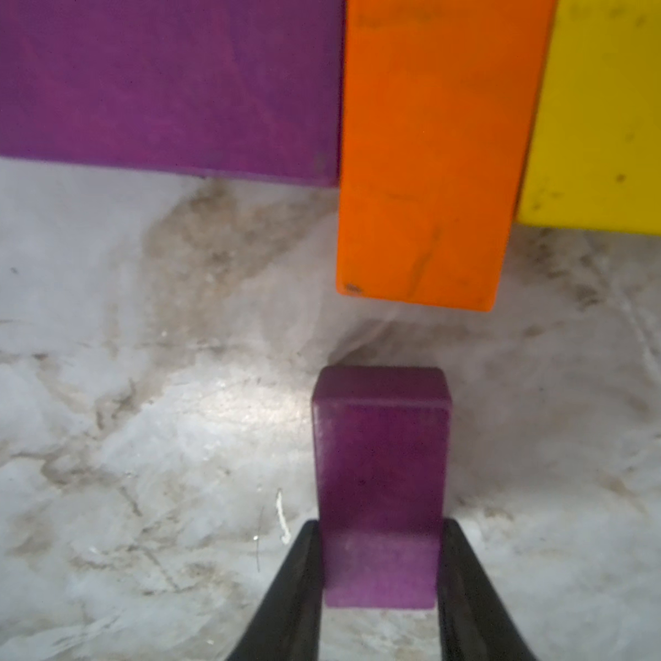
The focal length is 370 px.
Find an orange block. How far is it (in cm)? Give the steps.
Pixel: (442, 60)
Edge pixels: (342, 148), (525, 155)
Span in pixels = sqrt((525 - 342)^2 + (155 - 148)^2) = 183 px
Physical span: about 2.8 cm
Distance from the camera = focal length * physical span / span in pixels = 370 * 2.8 / 183 = 5.7 cm
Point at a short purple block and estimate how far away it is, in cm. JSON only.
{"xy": [379, 409], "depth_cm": 7.5}
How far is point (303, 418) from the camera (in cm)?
9.4
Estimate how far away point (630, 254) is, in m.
0.07
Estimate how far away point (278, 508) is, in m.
0.10
